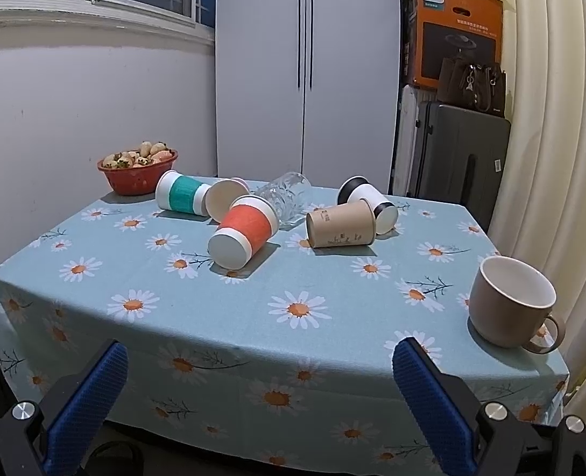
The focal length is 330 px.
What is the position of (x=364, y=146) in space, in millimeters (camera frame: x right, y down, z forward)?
(399, -502, 1747)

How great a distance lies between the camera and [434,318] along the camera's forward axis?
347mm

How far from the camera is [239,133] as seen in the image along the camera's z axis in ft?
5.968

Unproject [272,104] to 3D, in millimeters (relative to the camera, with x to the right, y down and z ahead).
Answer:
(-103, -738, 1723)

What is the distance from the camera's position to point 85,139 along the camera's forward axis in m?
0.852

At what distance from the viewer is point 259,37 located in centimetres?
155.7

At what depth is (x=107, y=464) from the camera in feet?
1.436

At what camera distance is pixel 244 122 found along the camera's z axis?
178.8 centimetres

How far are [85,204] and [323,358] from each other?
3.101ft

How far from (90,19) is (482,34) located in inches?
61.69

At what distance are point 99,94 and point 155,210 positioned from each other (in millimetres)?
633

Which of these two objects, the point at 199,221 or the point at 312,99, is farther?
the point at 312,99

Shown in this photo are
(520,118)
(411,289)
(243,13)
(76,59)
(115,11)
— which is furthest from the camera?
(243,13)

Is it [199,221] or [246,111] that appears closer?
[199,221]

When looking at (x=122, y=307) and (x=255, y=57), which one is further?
(x=255, y=57)

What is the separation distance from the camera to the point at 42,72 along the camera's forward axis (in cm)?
61.2

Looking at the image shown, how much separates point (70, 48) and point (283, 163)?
52.02 inches

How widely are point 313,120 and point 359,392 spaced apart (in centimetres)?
164.1

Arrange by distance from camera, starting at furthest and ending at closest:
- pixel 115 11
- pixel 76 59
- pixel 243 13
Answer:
pixel 243 13 > pixel 115 11 > pixel 76 59

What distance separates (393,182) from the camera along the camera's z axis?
179.0cm

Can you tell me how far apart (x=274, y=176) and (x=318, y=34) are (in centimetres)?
86.3

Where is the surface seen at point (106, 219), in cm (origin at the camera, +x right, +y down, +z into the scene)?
(-34.2, -3.7, 54.2)

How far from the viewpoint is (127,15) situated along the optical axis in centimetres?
87.4
